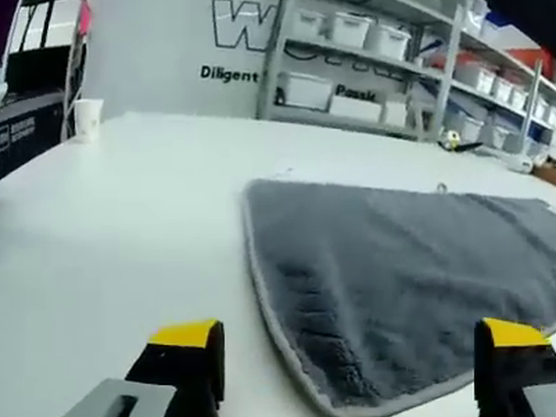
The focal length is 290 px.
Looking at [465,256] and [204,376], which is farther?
[465,256]

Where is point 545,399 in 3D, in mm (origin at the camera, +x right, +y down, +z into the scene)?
(66, 55, 40)

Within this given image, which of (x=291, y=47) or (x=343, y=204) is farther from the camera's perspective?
(x=291, y=47)

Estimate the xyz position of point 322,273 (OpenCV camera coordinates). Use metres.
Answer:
(0.033, 0.050, 0.219)

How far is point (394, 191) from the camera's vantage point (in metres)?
0.429

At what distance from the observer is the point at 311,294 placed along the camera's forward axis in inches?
7.70

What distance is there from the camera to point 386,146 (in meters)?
0.880

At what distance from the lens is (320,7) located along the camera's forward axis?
2206mm

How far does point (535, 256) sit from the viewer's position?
25.8 cm

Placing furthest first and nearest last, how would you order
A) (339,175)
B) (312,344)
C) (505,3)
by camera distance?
(505,3)
(339,175)
(312,344)

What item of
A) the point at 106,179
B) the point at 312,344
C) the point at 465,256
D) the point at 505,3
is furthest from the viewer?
the point at 505,3

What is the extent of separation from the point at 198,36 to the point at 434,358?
2.712 m

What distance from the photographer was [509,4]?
6.834ft

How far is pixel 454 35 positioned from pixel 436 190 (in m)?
2.400

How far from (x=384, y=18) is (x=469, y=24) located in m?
0.857

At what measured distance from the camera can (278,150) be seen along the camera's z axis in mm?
605

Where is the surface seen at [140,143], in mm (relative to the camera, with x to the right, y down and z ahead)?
(-289, -126, 550)

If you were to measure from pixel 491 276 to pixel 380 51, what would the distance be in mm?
2220

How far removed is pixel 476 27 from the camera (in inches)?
76.97

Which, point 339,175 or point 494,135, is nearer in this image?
point 339,175

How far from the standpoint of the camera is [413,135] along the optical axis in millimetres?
2346

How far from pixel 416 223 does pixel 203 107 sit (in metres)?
2.498

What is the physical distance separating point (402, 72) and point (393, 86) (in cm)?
18.7
